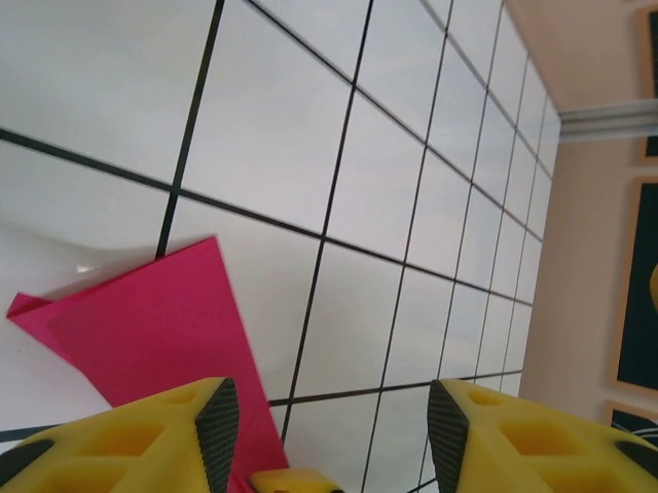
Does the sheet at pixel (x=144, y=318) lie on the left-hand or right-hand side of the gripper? left
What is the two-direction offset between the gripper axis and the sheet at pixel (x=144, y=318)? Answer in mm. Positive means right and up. -79, -31
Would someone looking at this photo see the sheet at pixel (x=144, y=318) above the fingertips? yes
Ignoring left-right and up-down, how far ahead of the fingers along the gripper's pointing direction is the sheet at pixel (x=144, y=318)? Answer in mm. 71
